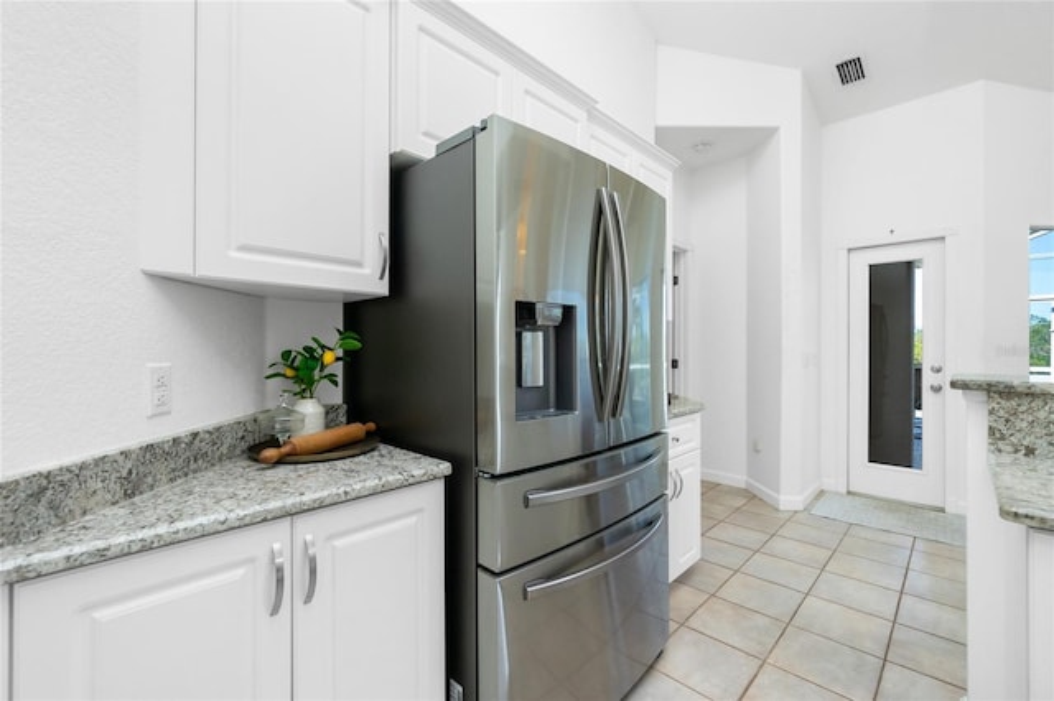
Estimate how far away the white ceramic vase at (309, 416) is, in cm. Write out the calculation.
Endpoints: (309, 398), (309, 434)
Physical span ≈ 11.4 cm
Span in pixels = 434 - 398 = 36 px
Focal length ≈ 480 px
Depth = focal length · physical span / span in pixels = 480 · 11.4 / 36 = 152.0 cm
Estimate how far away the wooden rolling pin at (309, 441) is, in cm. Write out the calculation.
Endpoints: (256, 459), (376, 428)
Physical span ≈ 35.7 cm
Span in pixels = √((376 - 256)² + (459 - 428)²) = 124 px
Depth = focal length · physical span / span in pixels = 480 · 35.7 / 124 = 138.2 cm
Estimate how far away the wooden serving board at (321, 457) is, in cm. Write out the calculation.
Endpoints: (246, 453), (376, 448)
Physical span ≈ 38.4 cm
Span in pixels = √((376 - 246)² + (453 - 448)²) = 130 px
Depth = focal length · physical span / span in pixels = 480 · 38.4 / 130 = 141.8 cm
